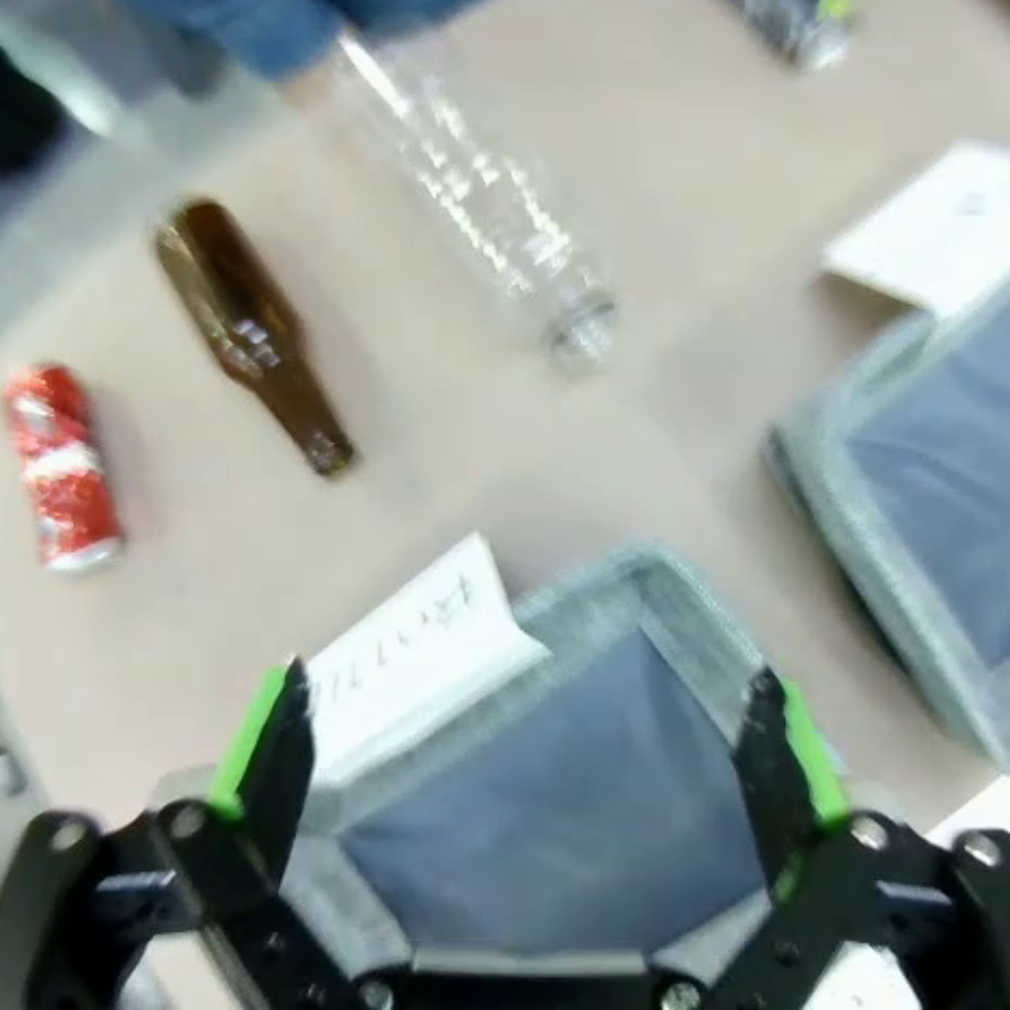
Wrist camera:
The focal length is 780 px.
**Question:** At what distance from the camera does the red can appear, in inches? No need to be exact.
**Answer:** roughly 17 inches

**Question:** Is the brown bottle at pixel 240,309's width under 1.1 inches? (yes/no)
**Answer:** no

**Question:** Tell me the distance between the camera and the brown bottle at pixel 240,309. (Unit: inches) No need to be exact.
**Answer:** roughly 16 inches

